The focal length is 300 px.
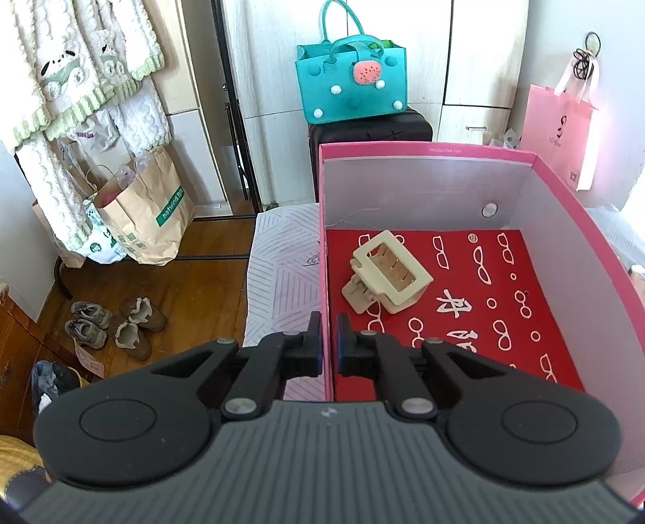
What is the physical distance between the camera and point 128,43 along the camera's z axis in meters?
0.563

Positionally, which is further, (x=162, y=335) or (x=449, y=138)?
(x=449, y=138)

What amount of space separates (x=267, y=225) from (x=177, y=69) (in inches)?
33.15

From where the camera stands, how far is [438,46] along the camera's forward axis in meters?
0.776

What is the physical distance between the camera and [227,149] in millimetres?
1156

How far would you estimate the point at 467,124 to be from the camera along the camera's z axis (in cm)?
101.7

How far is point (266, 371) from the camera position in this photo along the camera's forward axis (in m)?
0.072

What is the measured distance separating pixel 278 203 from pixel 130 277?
0.729 meters

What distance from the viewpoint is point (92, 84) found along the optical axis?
18.87 inches

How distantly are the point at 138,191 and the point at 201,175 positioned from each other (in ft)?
1.243

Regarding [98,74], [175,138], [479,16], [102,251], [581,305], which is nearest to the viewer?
[581,305]

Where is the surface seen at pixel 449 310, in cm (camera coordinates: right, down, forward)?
(9.7, 4.7, 22.1)

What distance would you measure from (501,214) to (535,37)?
1.052 metres

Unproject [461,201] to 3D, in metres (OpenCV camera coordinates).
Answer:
(0.126, -0.045, 0.259)

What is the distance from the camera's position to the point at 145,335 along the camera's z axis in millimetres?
935

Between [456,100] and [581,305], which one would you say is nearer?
[581,305]

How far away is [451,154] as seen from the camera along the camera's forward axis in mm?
227

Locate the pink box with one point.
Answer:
[325, 258]
